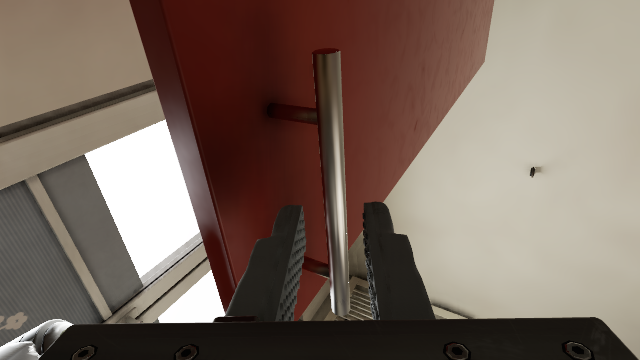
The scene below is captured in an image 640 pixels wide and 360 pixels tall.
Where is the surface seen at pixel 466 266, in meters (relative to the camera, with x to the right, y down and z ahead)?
(0.719, 0.425, 1.754)

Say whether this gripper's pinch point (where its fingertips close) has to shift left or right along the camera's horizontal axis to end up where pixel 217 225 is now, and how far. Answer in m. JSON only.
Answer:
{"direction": "left", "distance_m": 0.054}

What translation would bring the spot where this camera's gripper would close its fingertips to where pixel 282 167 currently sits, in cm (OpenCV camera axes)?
(-2.7, -2.7, 3.7)

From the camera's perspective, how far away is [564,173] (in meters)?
1.33

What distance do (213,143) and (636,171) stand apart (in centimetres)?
154.6

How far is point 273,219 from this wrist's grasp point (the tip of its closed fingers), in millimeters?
52

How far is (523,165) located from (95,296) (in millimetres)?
1513

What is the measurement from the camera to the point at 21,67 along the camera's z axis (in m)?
0.63

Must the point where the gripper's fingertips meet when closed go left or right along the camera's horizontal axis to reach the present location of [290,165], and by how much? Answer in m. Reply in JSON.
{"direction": "left", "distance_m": 0.023}

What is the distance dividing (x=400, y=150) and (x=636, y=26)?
3.743 feet

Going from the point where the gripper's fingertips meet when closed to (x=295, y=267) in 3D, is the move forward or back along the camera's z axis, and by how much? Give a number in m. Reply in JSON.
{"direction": "back", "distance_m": 0.035}

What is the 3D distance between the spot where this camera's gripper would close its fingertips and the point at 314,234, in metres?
0.09

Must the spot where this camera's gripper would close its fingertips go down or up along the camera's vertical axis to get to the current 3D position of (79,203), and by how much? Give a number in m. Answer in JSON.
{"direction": "down", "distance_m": 0.039}

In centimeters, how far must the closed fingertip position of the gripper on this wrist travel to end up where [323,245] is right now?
11.1

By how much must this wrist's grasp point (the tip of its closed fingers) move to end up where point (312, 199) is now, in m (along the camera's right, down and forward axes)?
(-0.011, -0.006, 0.076)

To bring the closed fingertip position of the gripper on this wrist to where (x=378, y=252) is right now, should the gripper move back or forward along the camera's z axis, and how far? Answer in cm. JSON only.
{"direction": "back", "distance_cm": 4.3}

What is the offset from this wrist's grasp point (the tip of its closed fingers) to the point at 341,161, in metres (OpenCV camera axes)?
(0.004, -0.028, 0.009)

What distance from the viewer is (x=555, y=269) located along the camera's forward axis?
1.53 m

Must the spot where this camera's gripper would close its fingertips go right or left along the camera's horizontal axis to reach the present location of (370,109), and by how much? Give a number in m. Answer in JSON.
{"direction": "right", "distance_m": 0.035}

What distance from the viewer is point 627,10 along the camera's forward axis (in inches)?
40.93
